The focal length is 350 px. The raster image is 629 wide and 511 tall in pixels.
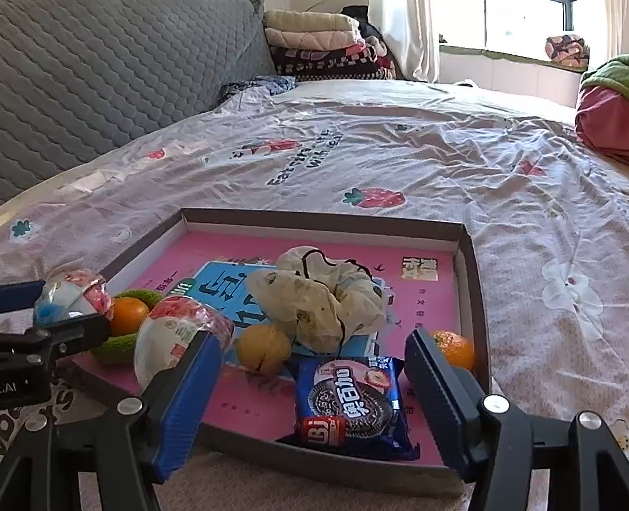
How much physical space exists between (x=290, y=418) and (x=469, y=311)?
0.14m

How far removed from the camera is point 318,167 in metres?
0.51

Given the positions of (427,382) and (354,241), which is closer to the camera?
(427,382)

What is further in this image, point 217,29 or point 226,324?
point 217,29

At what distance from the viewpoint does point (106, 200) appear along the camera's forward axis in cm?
46.3

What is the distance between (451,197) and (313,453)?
37.2 centimetres

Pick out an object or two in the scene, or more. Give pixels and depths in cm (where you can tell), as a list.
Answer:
- mandarin (457, 348): 16.8 cm
- yellow fruit (262, 349): 19.5 cm
- blue cookie packet (347, 404): 15.3 cm
- grey quilted headboard (36, 76)

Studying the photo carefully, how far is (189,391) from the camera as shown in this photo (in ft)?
0.28

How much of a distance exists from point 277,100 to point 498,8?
2890 mm

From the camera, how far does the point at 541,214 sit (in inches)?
14.01

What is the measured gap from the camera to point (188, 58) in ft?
3.54

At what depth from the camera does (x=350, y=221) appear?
0.33 meters

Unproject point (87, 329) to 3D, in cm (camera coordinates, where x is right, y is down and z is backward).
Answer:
(-12.4, 4.1, -15.7)

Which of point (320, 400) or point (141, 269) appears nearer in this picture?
point (320, 400)

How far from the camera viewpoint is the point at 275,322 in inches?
7.87

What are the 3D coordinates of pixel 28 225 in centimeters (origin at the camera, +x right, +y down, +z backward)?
(-46.8, -4.5, -42.3)

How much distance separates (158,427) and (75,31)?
1.05m

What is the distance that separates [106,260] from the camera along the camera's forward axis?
336 millimetres
